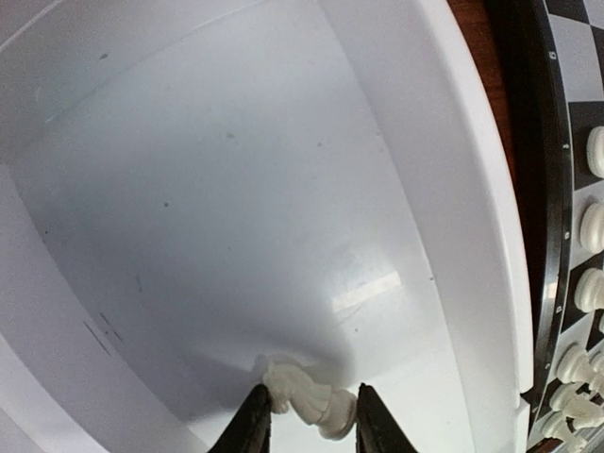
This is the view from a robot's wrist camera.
The depth of pixel <69, 298> is 0.072 meters.
The depth of pixel <206, 75> is 0.069 meters.
The z-distance from the camera to pixel <307, 263> is 0.087 meters.
Measured from the camera, pixel <280, 132> is 0.076 meters away.
Pixel <321, 20> lies at a distance from pixel <206, 75> of about 0.033 meters.
Pixel <57, 310> and pixel <280, 132> are 0.077 meters apart.
